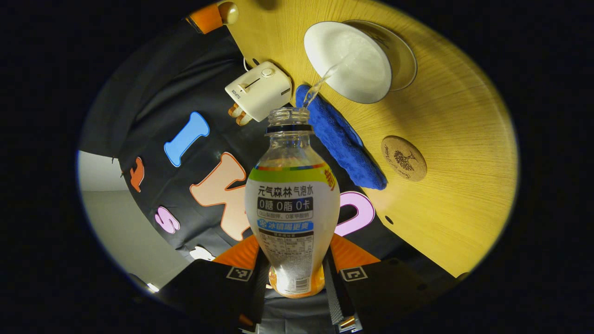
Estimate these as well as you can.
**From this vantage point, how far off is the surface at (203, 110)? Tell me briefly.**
0.525 meters.

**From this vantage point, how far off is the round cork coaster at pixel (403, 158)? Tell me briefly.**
0.193 meters.

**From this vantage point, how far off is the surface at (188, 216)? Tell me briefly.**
0.559 meters.

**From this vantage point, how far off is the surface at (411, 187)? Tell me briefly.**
0.222 meters.

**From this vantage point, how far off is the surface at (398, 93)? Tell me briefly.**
0.113 meters.

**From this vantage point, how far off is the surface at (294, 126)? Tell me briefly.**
0.083 meters.

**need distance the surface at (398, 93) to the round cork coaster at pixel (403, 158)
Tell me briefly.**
It's about 0.126 meters.

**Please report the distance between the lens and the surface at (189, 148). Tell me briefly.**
Close to 0.560 meters.

